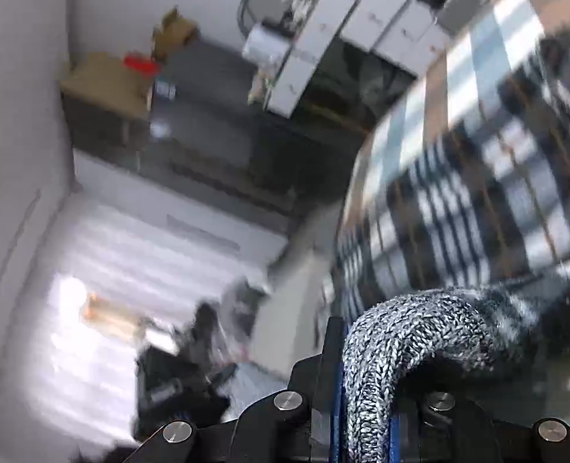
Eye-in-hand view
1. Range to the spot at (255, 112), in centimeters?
184.5cm
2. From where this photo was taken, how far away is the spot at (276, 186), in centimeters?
241.6cm
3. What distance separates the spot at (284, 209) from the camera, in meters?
2.601m
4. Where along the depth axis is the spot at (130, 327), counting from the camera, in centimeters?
288.4cm
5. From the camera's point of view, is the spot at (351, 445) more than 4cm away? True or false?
true
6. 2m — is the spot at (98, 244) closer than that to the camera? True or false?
false
